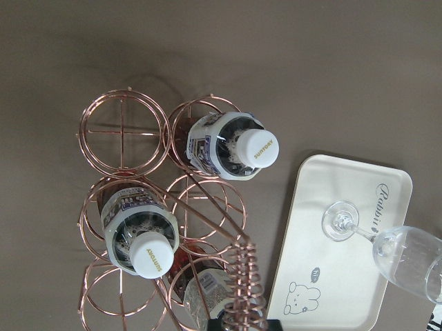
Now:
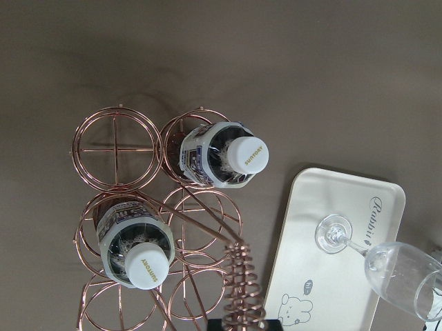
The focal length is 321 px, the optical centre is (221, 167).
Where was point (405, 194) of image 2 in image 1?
[411, 180]
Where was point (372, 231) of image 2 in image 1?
[379, 218]
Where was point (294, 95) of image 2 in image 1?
[299, 81]
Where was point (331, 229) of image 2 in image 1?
[338, 217]
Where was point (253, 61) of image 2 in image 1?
[257, 47]
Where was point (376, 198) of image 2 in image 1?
[382, 185]
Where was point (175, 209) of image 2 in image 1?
[179, 198]
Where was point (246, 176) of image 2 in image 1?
moved
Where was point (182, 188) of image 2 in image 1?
[187, 176]
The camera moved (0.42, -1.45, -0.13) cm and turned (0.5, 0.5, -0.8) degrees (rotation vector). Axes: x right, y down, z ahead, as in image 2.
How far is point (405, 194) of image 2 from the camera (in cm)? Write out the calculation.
In image 1: (411, 180)
Lens distortion: small
With the camera's turn undone = (411, 180) rotated by (-0.5, -0.5, 0.8) degrees = (407, 185)
Disparity in y = 185 - 194 = -9 px, too small to triangulate
Estimated depth ≈ 57.1 cm
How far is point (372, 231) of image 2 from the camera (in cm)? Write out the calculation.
In image 1: (379, 218)
Lens distortion: small
With the camera's turn undone = (379, 218) rotated by (-0.5, -0.5, 0.8) degrees = (375, 223)
Disparity in y = 223 - 231 = -8 px, too small to triangulate
Estimated depth ≈ 56.4 cm
